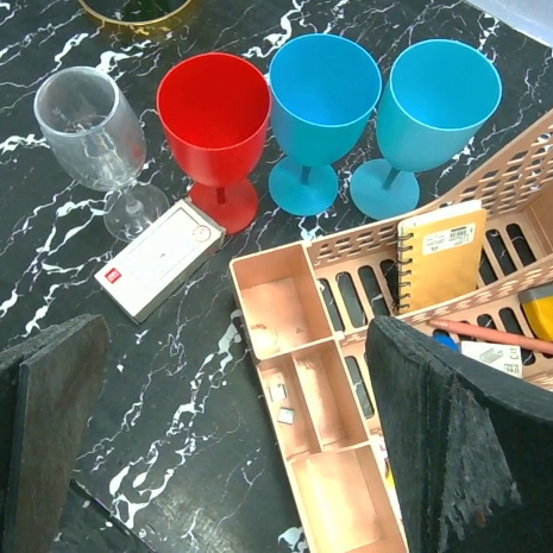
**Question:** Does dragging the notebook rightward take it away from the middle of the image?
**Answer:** Yes.

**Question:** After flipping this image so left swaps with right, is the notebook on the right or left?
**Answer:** Left.

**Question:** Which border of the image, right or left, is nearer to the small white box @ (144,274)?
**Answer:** Left.

